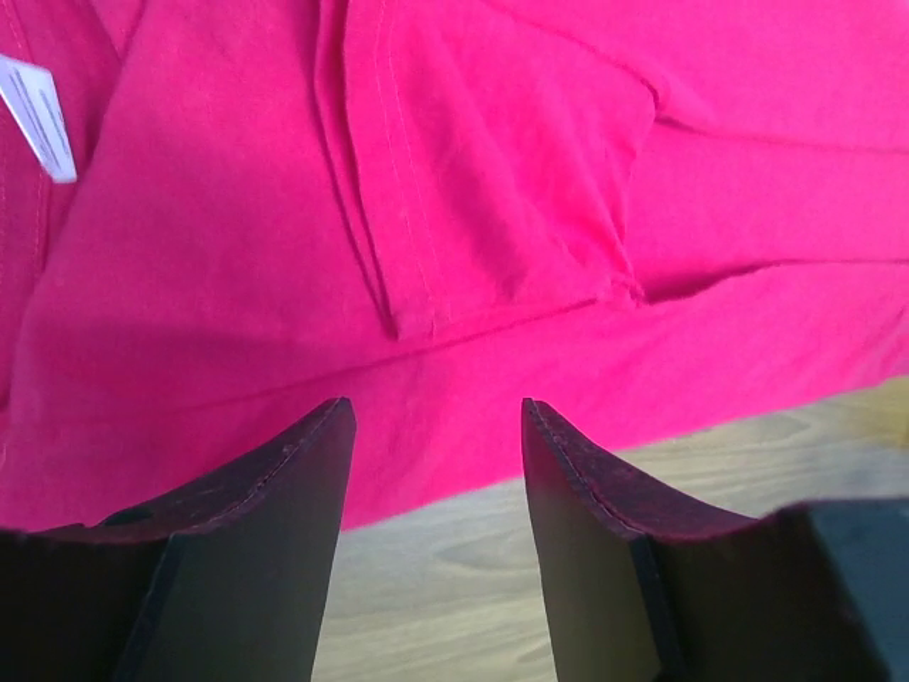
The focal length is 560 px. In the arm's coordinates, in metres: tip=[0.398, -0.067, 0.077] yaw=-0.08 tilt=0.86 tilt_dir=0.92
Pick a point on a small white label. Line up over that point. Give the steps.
Small white label: pixel (26, 84)
Spot straight below the gripper: (359, 370)
Offset right in the image ≈ -0.083 m
Offset up in the image ≈ 0.079 m
Image right, in the arm's axes = (cos(yaw), sin(yaw)) = (cos(-0.08), sin(-0.08)) = (0.997, -0.080)
Image up, in the arm's axes = (-sin(yaw), cos(yaw)) = (0.080, 0.997)
Move = offset right * image right + offset up * image up = -0.083 * (0.997, -0.080) + 0.079 * (0.080, 0.997) = (-0.076, 0.085) m
New position = tip + move = (0.398, -0.067) + (-0.076, 0.085) = (0.322, 0.018) m
Distance to move = sqrt((-0.076)^2 + 0.085^2) = 0.114 m
Already lined up (within 0.02 m)? 0.114 >= 0.02, so no
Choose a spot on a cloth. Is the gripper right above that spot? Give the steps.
Cloth: pixel (436, 212)
Spot straight below the gripper: (359, 370)
Offset right in the image ≈ 0.030 m
Offset up in the image ≈ 0.054 m
Image right, in the arm's axes = (cos(yaw), sin(yaw)) = (cos(-0.08), sin(-0.08)) = (0.997, -0.080)
Image up, in the arm's axes = (-sin(yaw), cos(yaw)) = (0.080, 0.997)
Move = offset right * image right + offset up * image up = 0.030 * (0.997, -0.080) + 0.054 * (0.080, 0.997) = (0.034, 0.051) m
New position = tip + move = (0.398, -0.067) + (0.034, 0.051) = (0.432, -0.016) m
Distance to move = sqrt(0.034^2 + 0.051^2) = 0.061 m
Lined up (within 0.02 m)? 0.061 >= 0.02, so no
